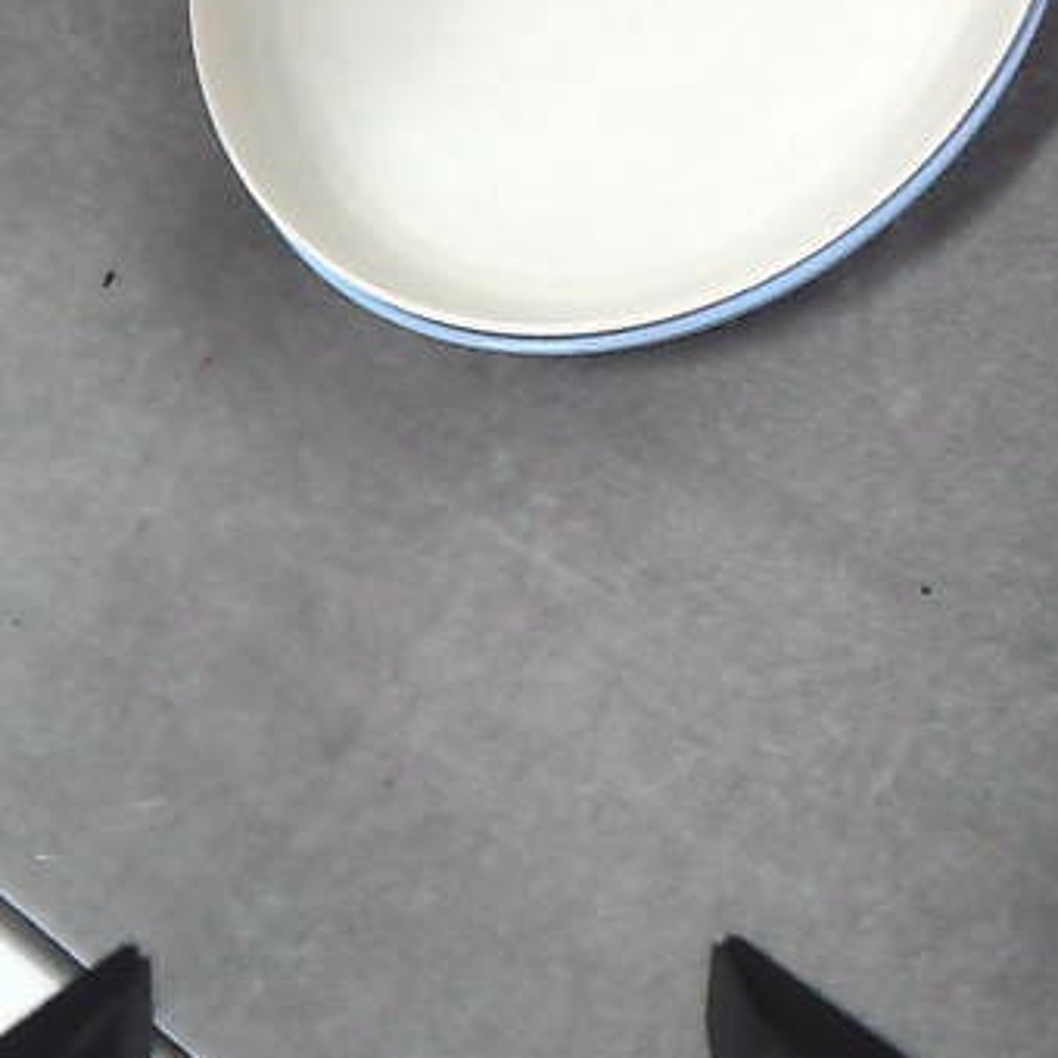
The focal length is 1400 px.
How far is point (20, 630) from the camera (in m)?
0.377
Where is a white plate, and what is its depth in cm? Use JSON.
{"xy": [539, 129], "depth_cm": 34.7}
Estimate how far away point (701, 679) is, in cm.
31.1
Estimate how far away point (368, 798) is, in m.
0.333
